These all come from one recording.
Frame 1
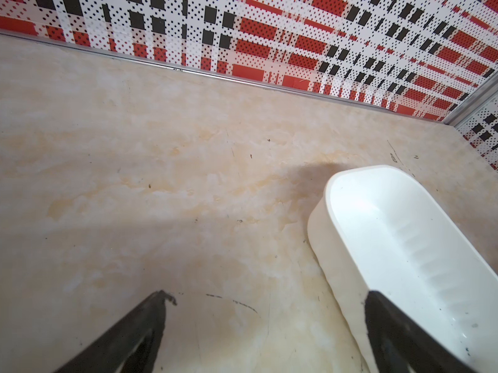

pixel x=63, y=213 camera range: 7.9 inches.
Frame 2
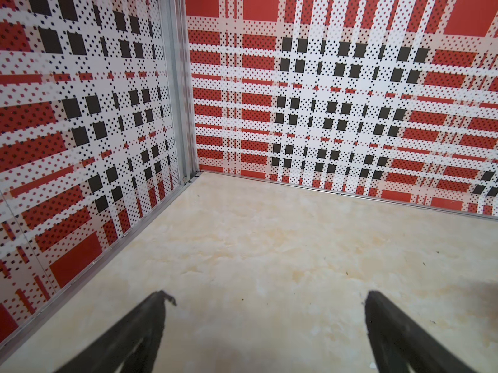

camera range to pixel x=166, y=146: 19.6 inches.
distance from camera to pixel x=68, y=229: 12.2 inches.
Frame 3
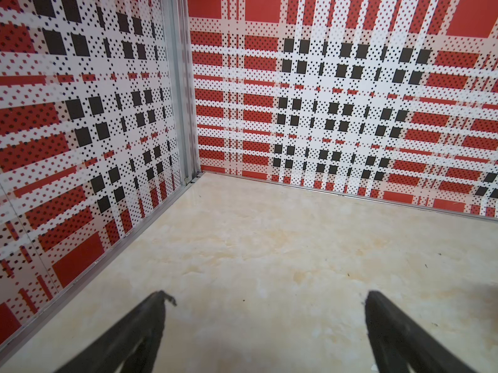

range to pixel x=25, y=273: 10.6 inches.
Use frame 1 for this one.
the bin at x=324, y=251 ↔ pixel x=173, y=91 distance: 12.4 inches.
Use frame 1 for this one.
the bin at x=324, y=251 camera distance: 8.5 inches.
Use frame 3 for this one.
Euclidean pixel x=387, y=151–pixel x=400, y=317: 19.2 inches.
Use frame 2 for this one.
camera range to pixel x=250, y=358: 8.1 inches.
